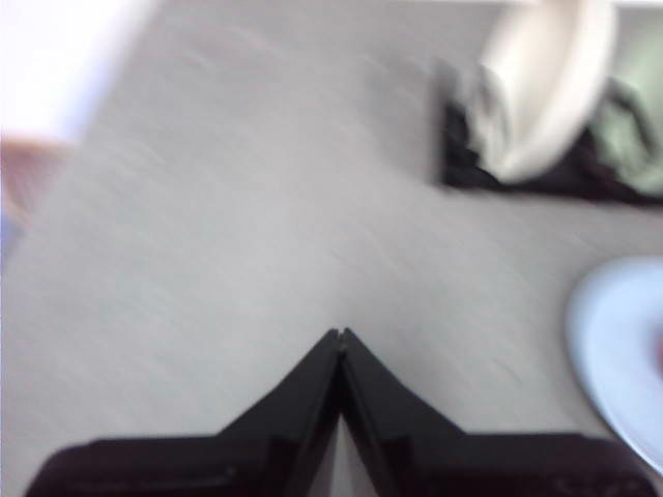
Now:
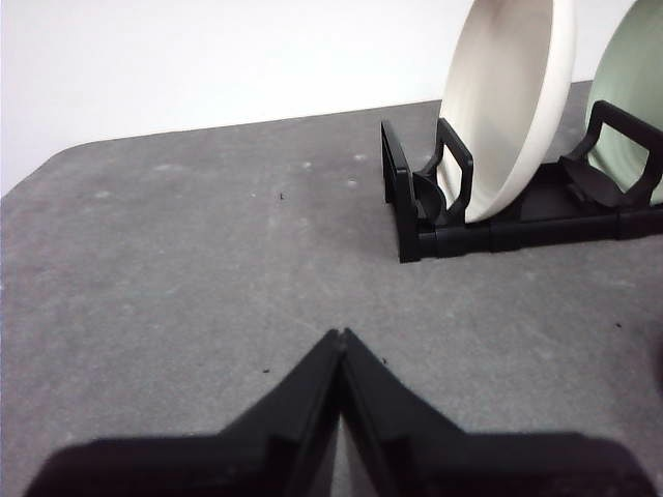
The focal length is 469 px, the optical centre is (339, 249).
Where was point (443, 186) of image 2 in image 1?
[478, 128]
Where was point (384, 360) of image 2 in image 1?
[404, 263]
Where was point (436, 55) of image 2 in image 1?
out of view
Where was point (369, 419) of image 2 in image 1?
on the gripper
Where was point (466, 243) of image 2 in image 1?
[480, 185]
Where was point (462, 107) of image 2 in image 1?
[512, 62]
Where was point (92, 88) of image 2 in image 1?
out of view
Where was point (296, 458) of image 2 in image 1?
on the gripper
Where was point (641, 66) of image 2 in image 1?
out of view
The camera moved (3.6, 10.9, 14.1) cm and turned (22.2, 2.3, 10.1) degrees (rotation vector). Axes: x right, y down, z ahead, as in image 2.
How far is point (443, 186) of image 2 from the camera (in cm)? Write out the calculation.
Match in image 1: (478, 128)
Lens distortion: small
Corrected for the turn = (478, 128) rotated by (-22.2, -2.3, -10.1) degrees = (447, 292)
Shift in y = 292 - 186 = 106 px
Pixels from centre = 292 - 249 = 43 px
Depth = (focal length * move down - pixels from centre * move ahead) / shift = (469 * 10.9 - 43 * 14.1) / 106 = (5112.1 - 606.3) / 106 = 4505.8 / 106 = 42.5 cm
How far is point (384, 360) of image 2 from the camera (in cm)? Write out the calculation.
Match in image 1: (404, 263)
Lens distortion: small
Corrected for the turn = (404, 263) rotated by (-22.2, -2.3, -10.1) degrees = (408, 444)
Shift in y = 444 - 360 = 84 px
Pixels from centre = 444 - 249 = 195 px
Depth = (focal length * move down - pixels from centre * move ahead) / shift = (469 * 10.9 - 195 * 14.1) / 84 = (5112.1 - 2749.5) / 84 = 2362.6 / 84 = 28.1 cm
